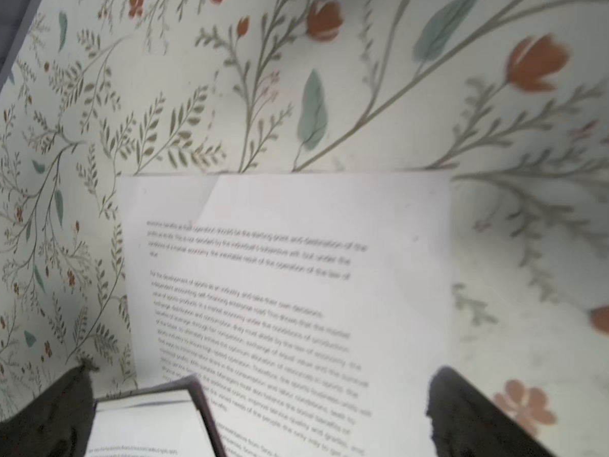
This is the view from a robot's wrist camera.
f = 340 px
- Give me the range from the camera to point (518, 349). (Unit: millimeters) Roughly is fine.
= 130
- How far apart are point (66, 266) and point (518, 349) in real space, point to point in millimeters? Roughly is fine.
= 322
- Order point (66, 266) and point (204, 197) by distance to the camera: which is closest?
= point (204, 197)
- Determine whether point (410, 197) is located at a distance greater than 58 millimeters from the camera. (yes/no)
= yes
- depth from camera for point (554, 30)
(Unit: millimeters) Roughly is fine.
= 106
